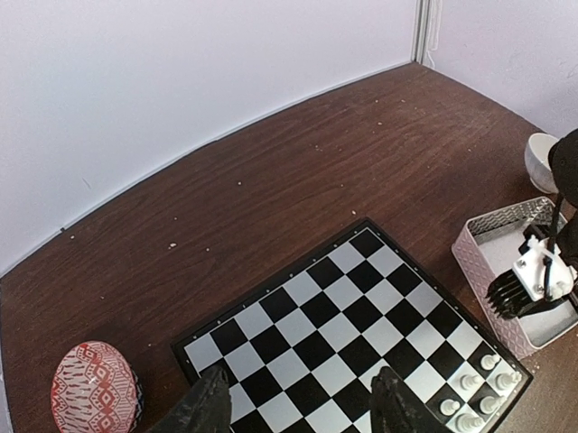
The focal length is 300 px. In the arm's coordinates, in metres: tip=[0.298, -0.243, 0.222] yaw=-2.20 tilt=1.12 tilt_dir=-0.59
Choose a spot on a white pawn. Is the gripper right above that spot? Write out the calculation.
White pawn: pixel (490, 403)
Spot straight below the gripper: (316, 418)
Error right in the image ≈ 0.174 m
Error up in the image ≈ -0.009 m (measured parallel to the ground, though from here the point appears above the landing spot)
Image right, in the arm's axes = (cos(yaw), sin(yaw)) = (cos(-2.20), sin(-2.20)) = (-0.589, -0.808)
Image up, in the arm's axes = (-sin(yaw), cos(yaw)) = (0.808, -0.589)
Move = error right × image right + error up × image up = 0.174 × (-0.589, -0.808) + (-0.009) × (0.808, -0.589) = (-0.110, -0.135) m
Goal = tip + move = (0.298, -0.243) + (-0.110, -0.135) = (0.188, -0.378) m
Distance to move = √((-0.110)² + (-0.135)²) = 0.174 m
Lined up (within 0.02 m)? 0.174 ≥ 0.02, so no
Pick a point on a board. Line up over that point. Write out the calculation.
Board: pixel (302, 347)
Spot straight below the gripper: (316, 418)
Error right in the image ≈ -0.012 m
Error up in the image ≈ 0.071 m
Image right, in the arm's axes = (cos(yaw), sin(yaw)) = (cos(-2.20), sin(-2.20)) = (-0.589, -0.808)
Image up, in the arm's axes = (-sin(yaw), cos(yaw)) = (0.808, -0.589)
Move = error right × image right + error up × image up = -0.012 × (-0.589, -0.808) + 0.071 × (0.808, -0.589) = (0.064, -0.032) m
Goal = tip + move = (0.298, -0.243) + (0.064, -0.032) = (0.362, -0.275) m
Distance to move = √(0.064² + (-0.032)²) = 0.072 m
Already lined up (within 0.02 m)? 0.072 ≥ 0.02, so no
